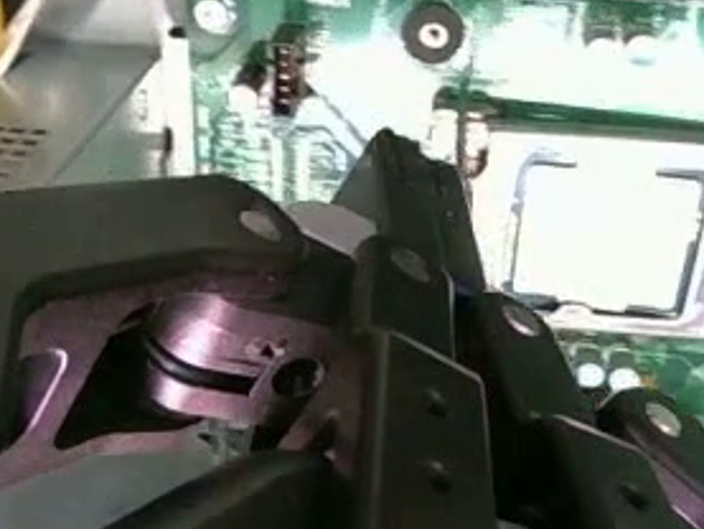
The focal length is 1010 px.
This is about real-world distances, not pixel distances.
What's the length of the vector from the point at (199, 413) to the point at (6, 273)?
roughly 3.6 cm
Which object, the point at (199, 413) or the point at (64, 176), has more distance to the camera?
the point at (64, 176)
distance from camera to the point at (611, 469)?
roughly 9.8 cm
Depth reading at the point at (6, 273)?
roughly 8.6 cm
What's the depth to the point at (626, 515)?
roughly 9.1 cm
